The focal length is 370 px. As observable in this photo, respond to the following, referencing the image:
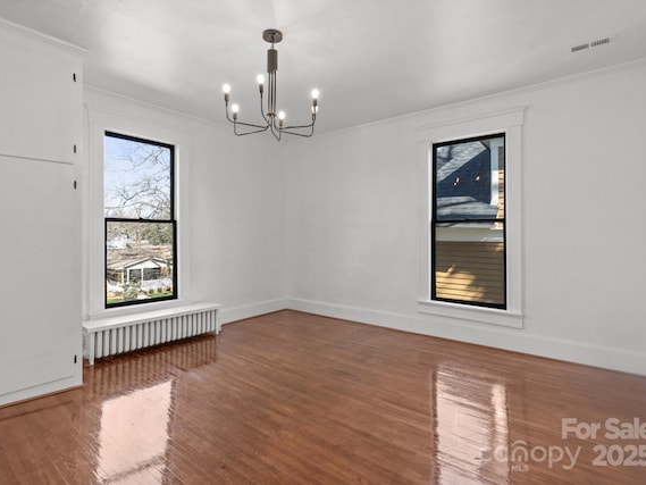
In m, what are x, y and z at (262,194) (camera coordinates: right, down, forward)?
(-1.04, -0.82, 6.26)

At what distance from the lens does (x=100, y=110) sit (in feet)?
13.7

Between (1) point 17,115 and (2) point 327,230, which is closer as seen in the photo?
(1) point 17,115

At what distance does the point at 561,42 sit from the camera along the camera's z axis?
325 centimetres

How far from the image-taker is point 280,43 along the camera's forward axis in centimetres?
318

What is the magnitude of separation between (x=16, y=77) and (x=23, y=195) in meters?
0.96

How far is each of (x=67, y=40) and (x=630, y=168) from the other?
212 inches

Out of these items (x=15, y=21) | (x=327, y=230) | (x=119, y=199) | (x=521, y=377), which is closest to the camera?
(x=15, y=21)

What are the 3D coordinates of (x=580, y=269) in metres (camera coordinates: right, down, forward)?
(2.74, 0.29, 3.96)

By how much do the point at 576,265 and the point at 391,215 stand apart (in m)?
2.32

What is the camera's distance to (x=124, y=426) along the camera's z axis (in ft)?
8.45

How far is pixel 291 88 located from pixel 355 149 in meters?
1.87

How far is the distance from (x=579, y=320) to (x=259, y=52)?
4.25 meters

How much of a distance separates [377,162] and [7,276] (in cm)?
452

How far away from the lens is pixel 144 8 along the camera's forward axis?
8.77 feet

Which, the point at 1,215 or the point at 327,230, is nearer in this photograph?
the point at 1,215

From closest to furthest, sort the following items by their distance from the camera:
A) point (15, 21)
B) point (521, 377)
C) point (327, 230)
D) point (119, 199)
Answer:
point (15, 21), point (521, 377), point (119, 199), point (327, 230)

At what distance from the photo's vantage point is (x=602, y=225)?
3.83 meters

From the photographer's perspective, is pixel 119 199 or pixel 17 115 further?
pixel 119 199

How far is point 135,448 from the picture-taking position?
231cm

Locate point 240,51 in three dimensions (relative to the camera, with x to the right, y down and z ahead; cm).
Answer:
(-76, -174, 331)

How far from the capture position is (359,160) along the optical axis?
574 centimetres

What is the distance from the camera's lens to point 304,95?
14.4 ft
